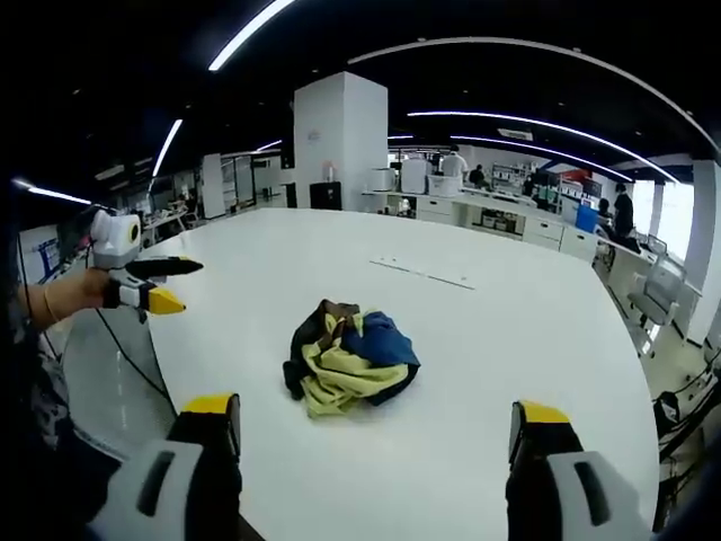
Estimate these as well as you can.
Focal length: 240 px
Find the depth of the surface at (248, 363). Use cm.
31.1
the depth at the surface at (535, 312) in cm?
42.2
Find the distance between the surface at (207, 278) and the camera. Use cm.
57.6
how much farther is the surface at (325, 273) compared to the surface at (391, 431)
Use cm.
36.8
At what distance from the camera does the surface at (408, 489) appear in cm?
16.4
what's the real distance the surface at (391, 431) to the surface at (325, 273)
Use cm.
44.0
